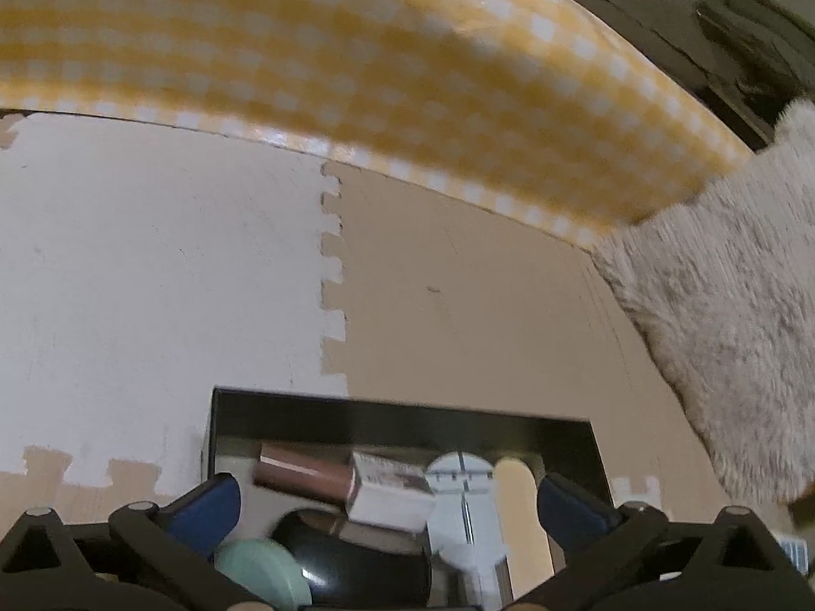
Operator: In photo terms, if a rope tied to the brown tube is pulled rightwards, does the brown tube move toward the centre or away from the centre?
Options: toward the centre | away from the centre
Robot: toward the centre
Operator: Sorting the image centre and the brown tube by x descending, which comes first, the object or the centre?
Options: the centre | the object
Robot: the centre
